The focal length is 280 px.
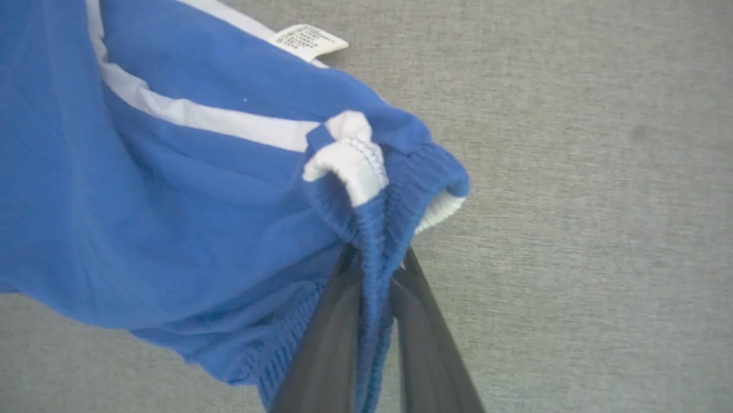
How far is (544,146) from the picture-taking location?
0.12 metres

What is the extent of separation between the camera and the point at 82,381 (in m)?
0.14

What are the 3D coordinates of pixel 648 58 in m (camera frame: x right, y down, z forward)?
(0.127, -0.066, 0.121)

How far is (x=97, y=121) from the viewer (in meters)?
0.12

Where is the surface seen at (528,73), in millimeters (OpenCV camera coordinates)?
(72, -58, 124)

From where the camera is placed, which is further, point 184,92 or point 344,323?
point 184,92

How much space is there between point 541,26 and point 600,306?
4.93 inches

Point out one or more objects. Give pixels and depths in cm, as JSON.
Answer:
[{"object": "small white tag", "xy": [310, 41], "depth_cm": 12.5}]

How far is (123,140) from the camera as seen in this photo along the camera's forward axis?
0.424ft

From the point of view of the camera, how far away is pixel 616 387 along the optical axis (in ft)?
0.37

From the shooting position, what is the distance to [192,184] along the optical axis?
127 mm

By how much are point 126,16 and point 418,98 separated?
0.15 metres

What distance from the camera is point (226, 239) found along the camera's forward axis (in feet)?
0.40

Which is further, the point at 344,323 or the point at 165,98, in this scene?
the point at 165,98

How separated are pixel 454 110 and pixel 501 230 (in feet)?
0.18

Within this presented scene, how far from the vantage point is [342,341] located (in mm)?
62

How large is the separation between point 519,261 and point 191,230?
143 millimetres
